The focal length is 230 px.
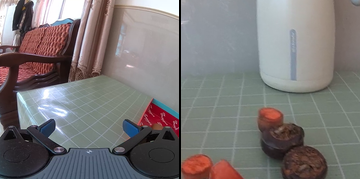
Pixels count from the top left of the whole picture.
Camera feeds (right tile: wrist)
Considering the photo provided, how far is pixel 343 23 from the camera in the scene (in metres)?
0.453

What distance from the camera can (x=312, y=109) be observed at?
12.84 inches

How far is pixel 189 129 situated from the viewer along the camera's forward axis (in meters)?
0.283

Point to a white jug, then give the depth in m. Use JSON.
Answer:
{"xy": [295, 24], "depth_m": 0.331}

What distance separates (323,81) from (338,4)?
0.179 meters

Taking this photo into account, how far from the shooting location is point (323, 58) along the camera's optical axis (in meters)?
0.358

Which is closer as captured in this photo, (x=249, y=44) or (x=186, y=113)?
(x=186, y=113)

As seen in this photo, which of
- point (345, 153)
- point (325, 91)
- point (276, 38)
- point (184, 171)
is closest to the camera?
point (184, 171)

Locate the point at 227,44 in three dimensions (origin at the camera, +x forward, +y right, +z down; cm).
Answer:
(46.9, -8.4, -9.2)

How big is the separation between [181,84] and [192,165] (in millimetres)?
254

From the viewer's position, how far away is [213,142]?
0.258 meters

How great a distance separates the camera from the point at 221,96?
14.53 inches

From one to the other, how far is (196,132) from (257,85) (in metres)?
0.156

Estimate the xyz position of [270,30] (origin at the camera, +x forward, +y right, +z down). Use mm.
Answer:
(349, 1, -89)

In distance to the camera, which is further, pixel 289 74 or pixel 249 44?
pixel 249 44

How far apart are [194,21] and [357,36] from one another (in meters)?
0.331

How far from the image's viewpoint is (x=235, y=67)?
48.6 cm

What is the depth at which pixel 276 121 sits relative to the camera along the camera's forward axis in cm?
25.8
